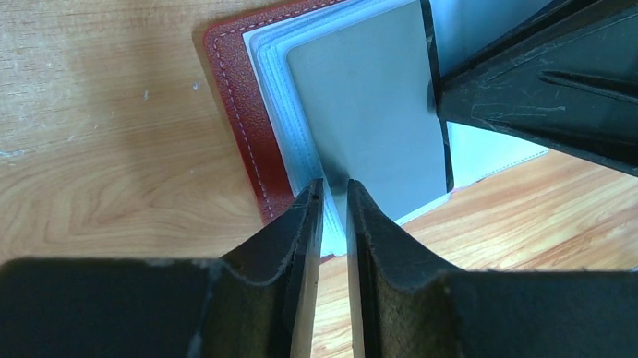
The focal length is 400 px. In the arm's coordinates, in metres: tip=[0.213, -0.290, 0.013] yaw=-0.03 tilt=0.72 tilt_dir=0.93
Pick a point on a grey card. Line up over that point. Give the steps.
Grey card: pixel (362, 69)
Where the gripper would land: (331, 186)
Gap right in the picture ≈ 0.011 m
Gap up in the picture ≈ 0.043 m
Picture right, in the arm's axes = (cos(yaw), sin(yaw)) = (cos(-0.03), sin(-0.03)) = (1.000, -0.030)
Picture up, in the arm's axes = (-sin(yaw), cos(yaw)) = (0.030, 1.000)
Move = gap right × picture right + gap up × picture up = 0.011 × (1.000, -0.030) + 0.043 × (0.030, 1.000) = (0.012, 0.043) m
New position = tip + move = (0.213, -0.290) + (0.012, 0.043) = (0.225, -0.247) m
Distance to move = √(0.012² + 0.043²) = 0.045 m
Already lined up (within 0.02 m)? 0.045 ≥ 0.02, so no
